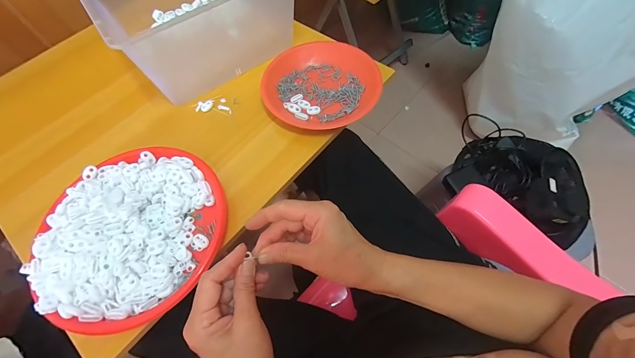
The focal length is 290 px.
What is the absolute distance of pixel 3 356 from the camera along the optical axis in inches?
14.53

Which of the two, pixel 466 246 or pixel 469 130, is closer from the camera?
pixel 466 246

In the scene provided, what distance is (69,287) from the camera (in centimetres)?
32.1

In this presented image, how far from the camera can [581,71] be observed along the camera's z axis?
25.31 inches

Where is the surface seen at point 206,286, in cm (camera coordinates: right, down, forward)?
(-9.9, 9.6, 25.8)

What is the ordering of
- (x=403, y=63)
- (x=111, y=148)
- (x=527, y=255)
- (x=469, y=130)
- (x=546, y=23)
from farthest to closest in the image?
(x=403, y=63) > (x=469, y=130) > (x=546, y=23) > (x=111, y=148) > (x=527, y=255)

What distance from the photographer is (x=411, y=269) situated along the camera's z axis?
0.931 ft

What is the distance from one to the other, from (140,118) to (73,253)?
245 millimetres

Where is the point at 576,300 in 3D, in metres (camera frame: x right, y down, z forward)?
(0.254, 0.119, 0.282)

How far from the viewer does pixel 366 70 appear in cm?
48.9

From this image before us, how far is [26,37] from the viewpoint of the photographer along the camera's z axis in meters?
0.67

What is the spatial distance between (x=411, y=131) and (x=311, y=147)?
747 millimetres

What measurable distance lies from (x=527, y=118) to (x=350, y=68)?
59.3 centimetres

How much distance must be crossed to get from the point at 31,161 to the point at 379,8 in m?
1.09

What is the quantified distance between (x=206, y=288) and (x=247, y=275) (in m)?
0.04

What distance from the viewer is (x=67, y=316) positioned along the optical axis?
0.32m

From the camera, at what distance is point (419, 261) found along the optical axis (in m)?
0.29

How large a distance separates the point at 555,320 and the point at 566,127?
28.69 inches

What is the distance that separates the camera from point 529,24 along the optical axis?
0.63 m

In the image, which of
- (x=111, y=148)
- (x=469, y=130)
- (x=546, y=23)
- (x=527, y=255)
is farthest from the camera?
(x=469, y=130)

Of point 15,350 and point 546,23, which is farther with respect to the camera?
point 546,23

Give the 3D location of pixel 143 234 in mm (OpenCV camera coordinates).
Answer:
(-215, 69, 356)

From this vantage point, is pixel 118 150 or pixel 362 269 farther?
pixel 118 150
